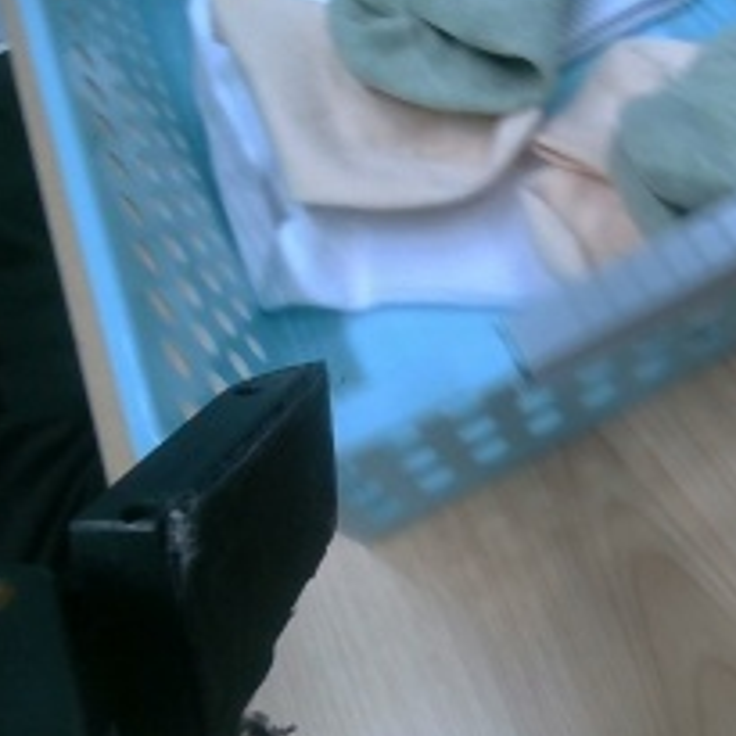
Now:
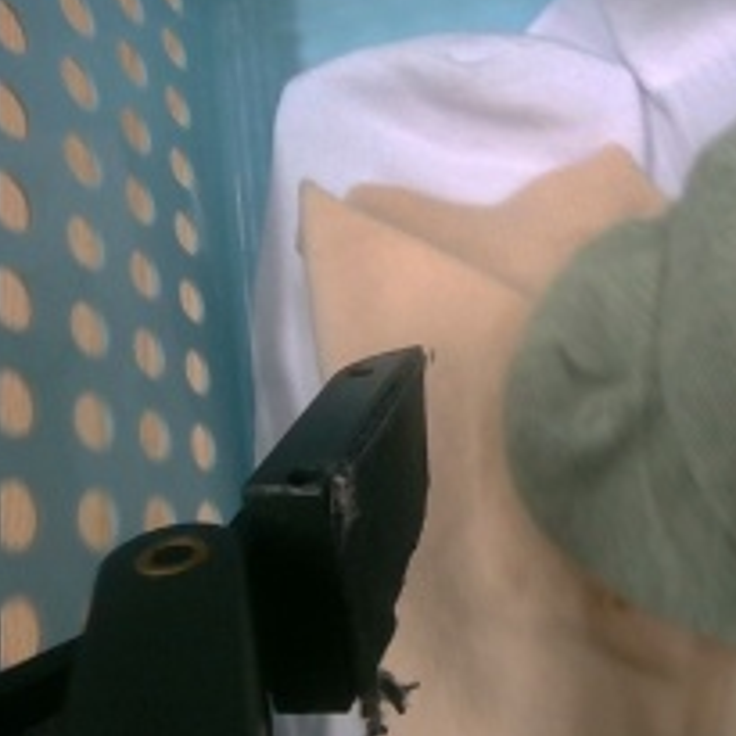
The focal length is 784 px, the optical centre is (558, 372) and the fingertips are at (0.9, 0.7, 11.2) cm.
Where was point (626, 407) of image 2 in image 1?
[398, 23]
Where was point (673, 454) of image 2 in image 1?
[428, 34]
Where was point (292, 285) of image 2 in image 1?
[215, 67]
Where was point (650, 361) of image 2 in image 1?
[406, 5]
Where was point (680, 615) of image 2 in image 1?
[456, 108]
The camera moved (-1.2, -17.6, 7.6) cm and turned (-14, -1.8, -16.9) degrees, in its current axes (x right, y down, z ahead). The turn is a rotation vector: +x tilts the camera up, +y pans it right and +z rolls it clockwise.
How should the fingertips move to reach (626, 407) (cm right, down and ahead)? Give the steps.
Same point in image 1: (398, 23)
Lens distortion: small
With the camera's turn undone = (398, 23) rotated by (14, 1.8, 16.9) degrees = (556, -271)
Disparity in y = -271 − 407 = -678 px
Pixels from centre = -271 − 372 = -643 px
Depth = (focal length × move down − pixels from centre × move ahead) ÷ disparity = (784 × (-17.6) − (-643) × 7.6) ÷ (-678) = (-13798.4 − (-4886.8)) ÷ (-678) = -8911.6 ÷ (-678) = 13.1 cm
Right of the camera = (x − centre x) × depth ÷ focal length = (626 − 558) × 13.1 ÷ 784 = 1.1 cm
Down from the camera = (y − centre y) × depth ÷ focal length = (407 − 372) × 13.1 ÷ 784 = 0.6 cm
Offset = (right, down, depth) − fingertips = (1.1, 0.6, 13.1) − (0.9, 0.7, 11.2) = (0.2, -0.1, 1.9) cm
Between the fingers? no
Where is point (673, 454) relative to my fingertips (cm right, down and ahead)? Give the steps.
Same point in image 1: (428, 34)
Lens distortion: small
With the camera's turn undone = (428, 34) rotated by (14, 1.8, 16.9) degrees = (585, -247)
Disparity in y = -247 − 454 = -701 px
Pixels from centre = -247 − 372 = -619 px
Depth = (focal length × move down − pixels from centre × move ahead) ÷ disparity = (784 × (-17.6) − (-619) × 7.6) ÷ (-701) = (-13798.4 − (-4704.4)) ÷ (-701) = -9094 ÷ (-701) = 13.0 cm
Right of the camera = (x − centre x) × depth ÷ focal length = (673 − 558) × 13.0 ÷ 784 = 1.9 cm
Down from the camera = (y − centre y) × depth ÷ focal length = (454 − 372) × 13.0 ÷ 784 = 1.4 cm
Offset = (right, down, depth) − fingertips = (1.9, 1.4, 13.0) − (0.9, 0.7, 11.2) = (1.0, 0.7, 1.8) cm
Between the fingers? maybe
